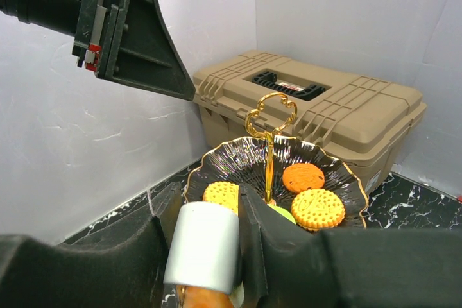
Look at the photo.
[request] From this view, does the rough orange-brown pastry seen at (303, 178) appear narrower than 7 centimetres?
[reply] Yes.
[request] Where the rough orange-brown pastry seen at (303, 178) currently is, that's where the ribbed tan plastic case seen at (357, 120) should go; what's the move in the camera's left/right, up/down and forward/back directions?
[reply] 12.2 centimetres left; 7.8 centimetres down; 13.2 centimetres back.
